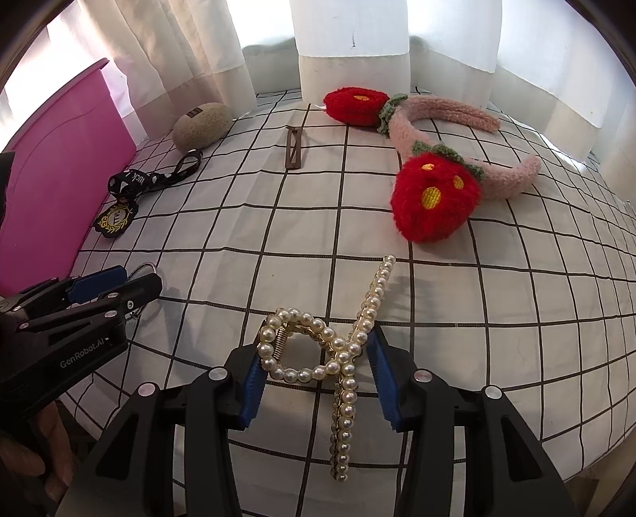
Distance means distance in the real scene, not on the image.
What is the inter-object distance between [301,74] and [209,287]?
9.94 inches

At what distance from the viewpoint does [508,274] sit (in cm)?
12.8

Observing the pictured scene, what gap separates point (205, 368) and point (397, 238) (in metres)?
0.142

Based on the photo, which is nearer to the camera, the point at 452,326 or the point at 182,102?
the point at 452,326

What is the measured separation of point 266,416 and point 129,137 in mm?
430

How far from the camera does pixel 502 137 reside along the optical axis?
0.205 meters

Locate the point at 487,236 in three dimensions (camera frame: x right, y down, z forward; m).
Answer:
(0.120, -0.017, 0.144)

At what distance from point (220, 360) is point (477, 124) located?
33.0 cm

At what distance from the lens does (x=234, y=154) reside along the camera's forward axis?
225mm

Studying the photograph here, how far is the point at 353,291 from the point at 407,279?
0.109ft

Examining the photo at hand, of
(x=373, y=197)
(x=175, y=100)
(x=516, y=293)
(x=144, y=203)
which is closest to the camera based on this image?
(x=516, y=293)

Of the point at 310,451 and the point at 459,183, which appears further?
the point at 459,183

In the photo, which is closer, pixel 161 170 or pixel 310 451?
pixel 310 451

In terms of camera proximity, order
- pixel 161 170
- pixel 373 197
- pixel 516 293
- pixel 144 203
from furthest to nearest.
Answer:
pixel 161 170 > pixel 144 203 > pixel 373 197 > pixel 516 293

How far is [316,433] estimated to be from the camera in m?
0.101

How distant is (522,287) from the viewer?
122 millimetres

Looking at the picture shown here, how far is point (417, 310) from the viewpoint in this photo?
0.127 metres

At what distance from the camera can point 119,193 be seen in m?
0.212

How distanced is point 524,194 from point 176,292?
298mm

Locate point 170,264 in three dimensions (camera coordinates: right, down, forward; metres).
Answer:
(-0.114, 0.003, 0.166)

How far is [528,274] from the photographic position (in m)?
0.125

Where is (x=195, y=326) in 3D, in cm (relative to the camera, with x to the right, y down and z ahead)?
(-7.8, 4.2, 13.8)

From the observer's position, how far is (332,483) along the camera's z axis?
8.5 centimetres
